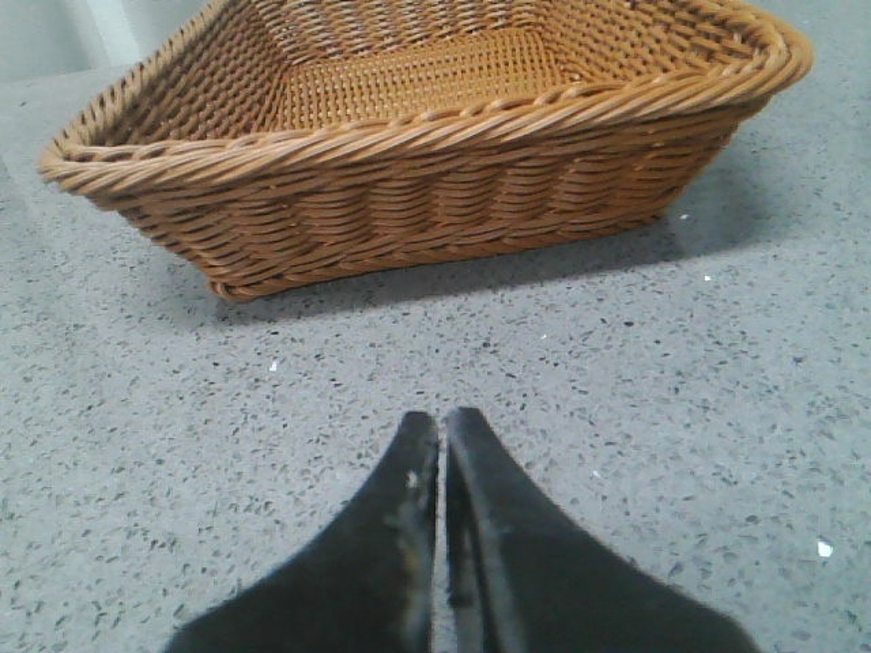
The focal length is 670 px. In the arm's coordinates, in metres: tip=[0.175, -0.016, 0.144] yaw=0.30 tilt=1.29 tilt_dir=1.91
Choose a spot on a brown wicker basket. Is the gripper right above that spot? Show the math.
Brown wicker basket: at (407, 177)
Going straight down, the gripper lands at: (451, 615)
Error right in the picture ≈ -0.007 m
Error up in the picture ≈ 0.111 m
Picture right, in the arm's axes = (cos(yaw), sin(yaw)) = (cos(0.30), sin(0.30)) = (0.955, 0.296)
Picture up, in the arm's axes = (-sin(yaw), cos(yaw)) = (-0.296, 0.955)
Move = error right × picture right + error up × picture up = -0.007 × (0.955, 0.296) + 0.111 × (-0.296, 0.955) = (-0.040, 0.104) m
Target = tip + move = (0.175, -0.016) + (-0.040, 0.104) = (0.135, 0.088) m
Distance to move = √((-0.040)² + 0.104²) = 0.111 m
Lined up (within 0.02 m)? 0.111 ≥ 0.02, so no
